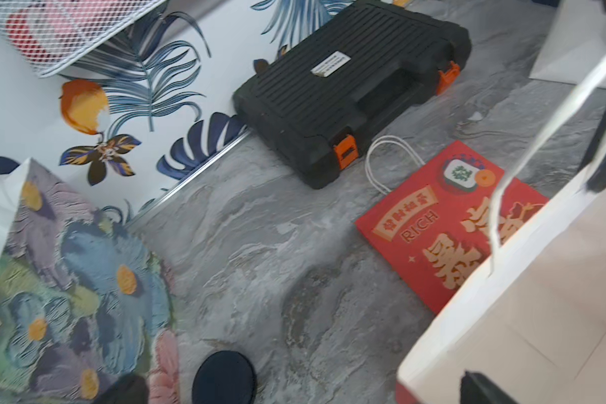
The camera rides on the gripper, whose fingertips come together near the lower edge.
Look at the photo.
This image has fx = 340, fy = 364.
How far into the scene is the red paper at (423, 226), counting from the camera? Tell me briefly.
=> Around 467 mm.
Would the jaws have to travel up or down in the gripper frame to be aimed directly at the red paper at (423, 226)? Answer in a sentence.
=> You'd move down.
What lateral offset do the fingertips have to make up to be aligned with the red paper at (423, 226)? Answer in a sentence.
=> My estimate is 166 mm right.
